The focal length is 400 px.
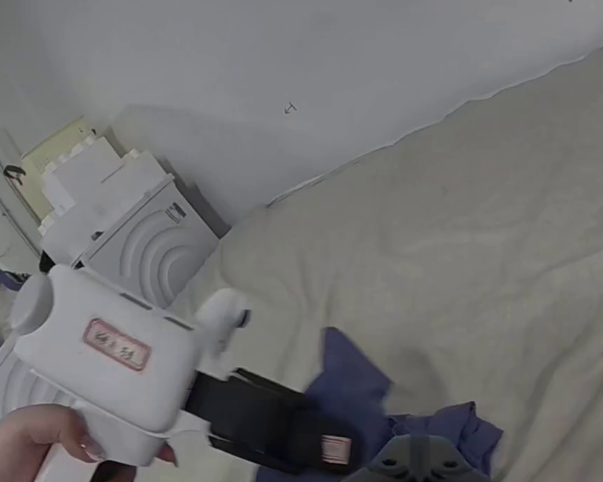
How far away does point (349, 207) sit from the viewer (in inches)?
35.36

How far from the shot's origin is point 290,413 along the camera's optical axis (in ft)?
0.753

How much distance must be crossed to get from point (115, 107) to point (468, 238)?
5.916 ft

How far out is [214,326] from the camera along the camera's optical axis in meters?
0.247

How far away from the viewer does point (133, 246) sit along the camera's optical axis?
1.438 metres

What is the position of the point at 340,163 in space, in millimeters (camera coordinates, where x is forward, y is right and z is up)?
(1446, 134, 282)

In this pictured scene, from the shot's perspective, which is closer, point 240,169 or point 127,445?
point 127,445

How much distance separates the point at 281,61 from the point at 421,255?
3.409 feet

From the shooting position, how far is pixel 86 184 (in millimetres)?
1416

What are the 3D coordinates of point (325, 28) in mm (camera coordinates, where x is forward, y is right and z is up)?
(1187, 40, 681)

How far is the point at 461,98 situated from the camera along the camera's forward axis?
1.130 metres

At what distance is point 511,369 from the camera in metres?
0.302

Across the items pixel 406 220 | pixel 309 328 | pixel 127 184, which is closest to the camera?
pixel 309 328

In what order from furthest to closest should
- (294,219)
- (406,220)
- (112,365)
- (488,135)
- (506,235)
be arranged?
(294,219), (488,135), (406,220), (506,235), (112,365)

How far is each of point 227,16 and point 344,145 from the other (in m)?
0.638

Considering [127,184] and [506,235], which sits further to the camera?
[127,184]

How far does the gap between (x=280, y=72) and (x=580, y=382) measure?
4.389 feet

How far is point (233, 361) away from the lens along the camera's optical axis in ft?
2.225

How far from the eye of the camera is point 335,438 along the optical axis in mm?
232

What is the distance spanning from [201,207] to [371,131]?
0.918m

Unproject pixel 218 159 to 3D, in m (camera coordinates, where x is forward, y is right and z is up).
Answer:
(1.679, -0.360, 0.339)

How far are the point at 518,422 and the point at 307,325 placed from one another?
0.376 meters

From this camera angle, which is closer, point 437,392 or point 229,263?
point 437,392
